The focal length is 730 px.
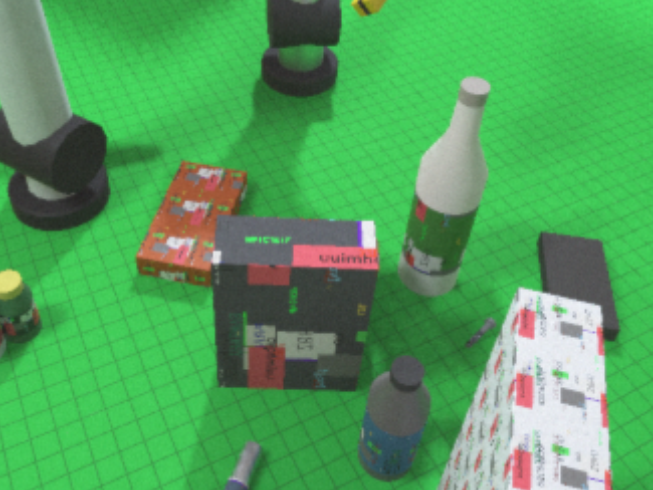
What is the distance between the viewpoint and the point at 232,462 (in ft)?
2.535

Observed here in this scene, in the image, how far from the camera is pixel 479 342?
2.922 ft

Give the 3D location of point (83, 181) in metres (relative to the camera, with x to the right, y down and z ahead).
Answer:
(-0.314, -0.082, 0.930)

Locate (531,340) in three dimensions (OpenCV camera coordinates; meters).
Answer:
(0.135, 0.061, 0.492)

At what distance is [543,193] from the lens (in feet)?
3.501

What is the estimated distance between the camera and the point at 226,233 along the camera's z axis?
688 mm

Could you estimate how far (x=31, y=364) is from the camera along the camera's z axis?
2.712ft

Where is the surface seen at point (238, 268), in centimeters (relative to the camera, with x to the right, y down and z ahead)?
(-8.1, 2.0, 66.9)

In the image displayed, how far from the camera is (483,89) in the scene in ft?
2.374

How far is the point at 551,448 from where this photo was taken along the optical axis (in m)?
0.444

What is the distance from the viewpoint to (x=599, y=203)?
1062mm

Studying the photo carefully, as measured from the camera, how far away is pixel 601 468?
43.8 cm
